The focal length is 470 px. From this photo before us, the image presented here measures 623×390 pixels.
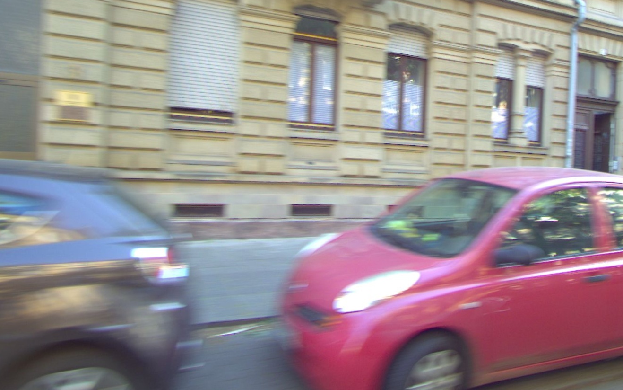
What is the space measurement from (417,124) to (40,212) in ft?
25.9

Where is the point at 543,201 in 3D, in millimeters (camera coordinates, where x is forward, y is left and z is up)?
(3137, -1634, -48)

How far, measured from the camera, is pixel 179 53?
25.0 ft

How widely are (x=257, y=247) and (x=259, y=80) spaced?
267 cm

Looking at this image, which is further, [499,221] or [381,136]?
[381,136]

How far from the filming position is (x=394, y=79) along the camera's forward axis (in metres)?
10.6

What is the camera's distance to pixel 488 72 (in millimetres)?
9151

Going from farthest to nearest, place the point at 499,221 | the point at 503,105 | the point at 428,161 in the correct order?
the point at 503,105 → the point at 428,161 → the point at 499,221

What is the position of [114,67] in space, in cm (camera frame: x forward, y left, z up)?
(715, 290, 182)

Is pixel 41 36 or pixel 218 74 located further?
pixel 218 74

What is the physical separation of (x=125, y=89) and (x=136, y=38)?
77 cm

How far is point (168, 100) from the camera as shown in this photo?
25.1 feet

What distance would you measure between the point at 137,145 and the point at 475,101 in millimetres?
6337

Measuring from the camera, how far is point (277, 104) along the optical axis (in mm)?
8017

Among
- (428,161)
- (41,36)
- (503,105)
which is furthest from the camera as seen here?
(503,105)

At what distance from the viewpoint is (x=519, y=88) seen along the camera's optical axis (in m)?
9.58

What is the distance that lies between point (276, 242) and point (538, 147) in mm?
6199

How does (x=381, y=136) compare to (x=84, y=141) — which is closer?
(x=84, y=141)

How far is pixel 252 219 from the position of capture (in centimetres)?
793

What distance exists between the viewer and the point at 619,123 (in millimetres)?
10776

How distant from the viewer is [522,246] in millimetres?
3841

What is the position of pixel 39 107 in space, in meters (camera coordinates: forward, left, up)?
(6.79, 3.73, 1.17)

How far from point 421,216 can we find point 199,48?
5685 millimetres
